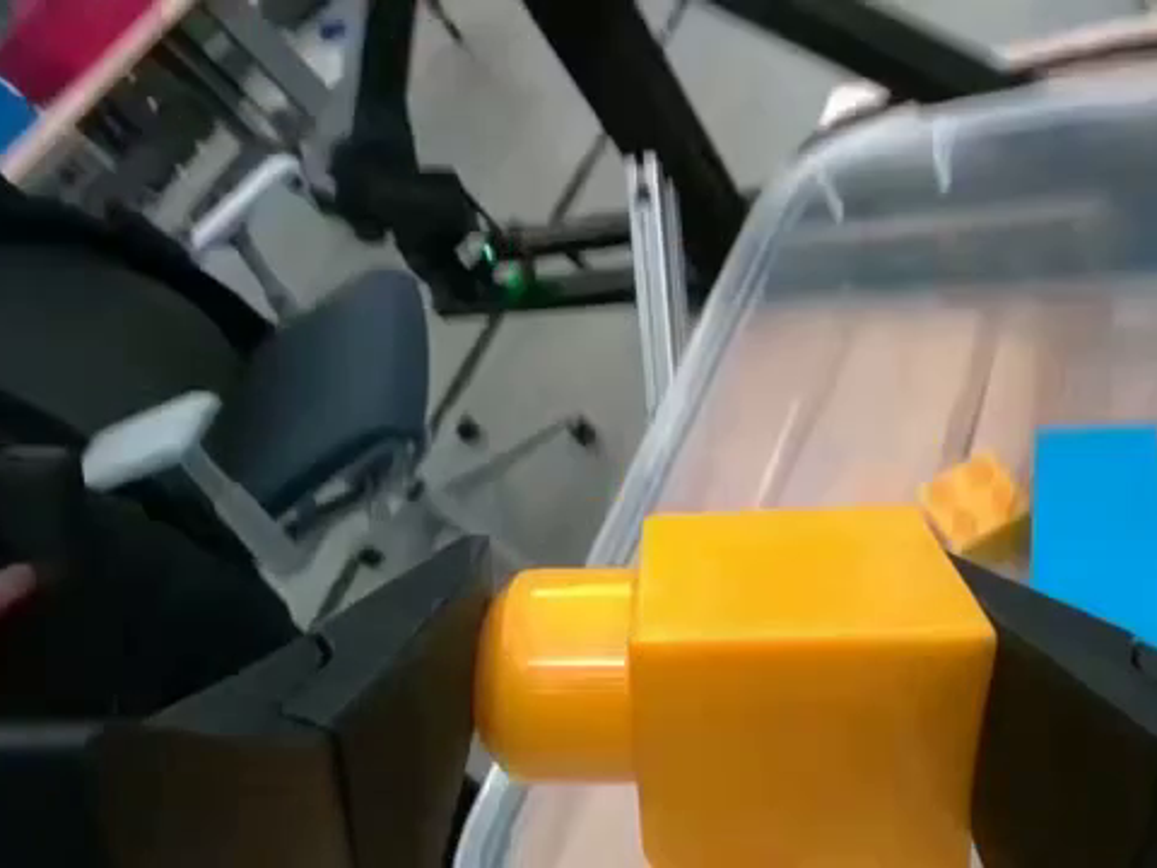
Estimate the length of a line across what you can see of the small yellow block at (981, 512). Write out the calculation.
Real size ≈ 4.1 cm
Edge pixels: (948, 467), (1016, 558)
Size in the image = √((1016 − 948)² + (558 − 467)²) = 114 px
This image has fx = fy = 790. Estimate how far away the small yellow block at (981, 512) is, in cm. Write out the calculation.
Distance from the camera = focal length × real size ÷ size in the image = 790 × 4.1 ÷ 114 = 28.4 cm
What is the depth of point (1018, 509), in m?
0.28
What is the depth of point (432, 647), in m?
0.08
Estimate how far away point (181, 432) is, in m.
1.00
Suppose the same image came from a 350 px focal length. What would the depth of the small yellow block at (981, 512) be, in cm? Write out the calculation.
Distance from the camera = focal length × real size ÷ size in the image = 350 × 4.1 ÷ 114 = 12.6 cm
